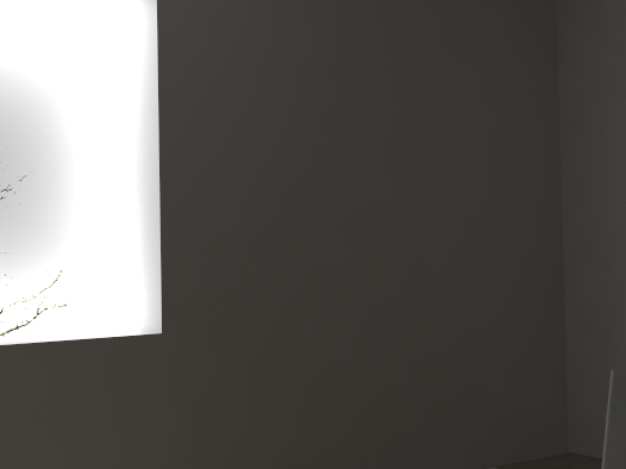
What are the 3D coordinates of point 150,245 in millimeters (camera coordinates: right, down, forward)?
(-598, 41, 3934)

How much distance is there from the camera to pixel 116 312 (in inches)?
165

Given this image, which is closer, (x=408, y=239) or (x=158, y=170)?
(x=158, y=170)

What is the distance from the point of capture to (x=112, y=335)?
151 inches

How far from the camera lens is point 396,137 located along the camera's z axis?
14.5 feet

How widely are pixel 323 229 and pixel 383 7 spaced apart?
3.20 ft

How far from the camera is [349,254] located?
4.27 m

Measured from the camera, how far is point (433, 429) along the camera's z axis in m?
4.49

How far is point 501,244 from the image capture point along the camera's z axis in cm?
470

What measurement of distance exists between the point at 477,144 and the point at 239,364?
148 centimetres

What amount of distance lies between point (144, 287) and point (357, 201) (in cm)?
93

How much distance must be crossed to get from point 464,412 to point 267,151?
1.46 metres

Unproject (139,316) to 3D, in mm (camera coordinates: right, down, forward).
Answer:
(-651, 306, 4030)

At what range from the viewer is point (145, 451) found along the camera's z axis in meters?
3.82

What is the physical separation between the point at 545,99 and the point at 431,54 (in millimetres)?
686

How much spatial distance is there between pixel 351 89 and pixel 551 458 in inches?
75.0

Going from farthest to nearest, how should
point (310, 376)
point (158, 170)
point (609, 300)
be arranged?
point (609, 300), point (310, 376), point (158, 170)

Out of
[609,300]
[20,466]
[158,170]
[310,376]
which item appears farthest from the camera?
[609,300]

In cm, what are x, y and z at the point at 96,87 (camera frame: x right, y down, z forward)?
(-84, -58, 417)

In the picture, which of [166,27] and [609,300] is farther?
[609,300]

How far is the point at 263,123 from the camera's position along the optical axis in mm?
4078

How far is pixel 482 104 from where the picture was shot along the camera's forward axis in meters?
4.65

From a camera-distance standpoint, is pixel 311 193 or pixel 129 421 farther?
pixel 311 193
